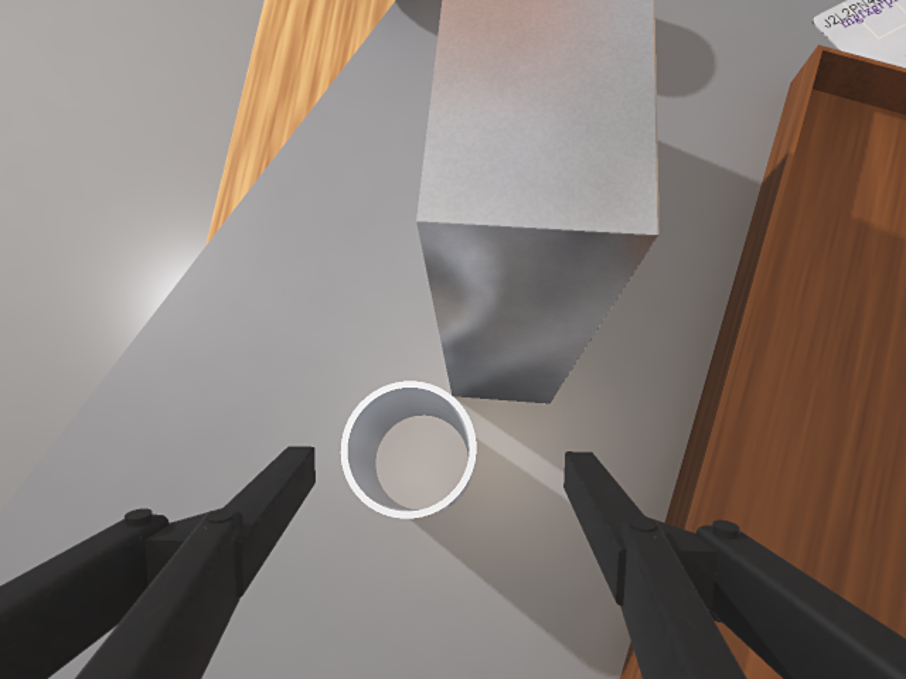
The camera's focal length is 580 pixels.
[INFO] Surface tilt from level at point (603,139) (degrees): 0
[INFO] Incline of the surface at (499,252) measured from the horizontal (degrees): 90
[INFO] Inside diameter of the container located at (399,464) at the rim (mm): 42
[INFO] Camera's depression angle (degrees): 73
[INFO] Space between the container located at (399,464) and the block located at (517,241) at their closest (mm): 9
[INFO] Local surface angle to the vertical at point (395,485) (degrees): 90
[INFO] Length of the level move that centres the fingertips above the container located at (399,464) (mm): 17
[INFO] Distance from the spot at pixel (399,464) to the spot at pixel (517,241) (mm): 160
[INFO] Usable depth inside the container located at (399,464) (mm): 53
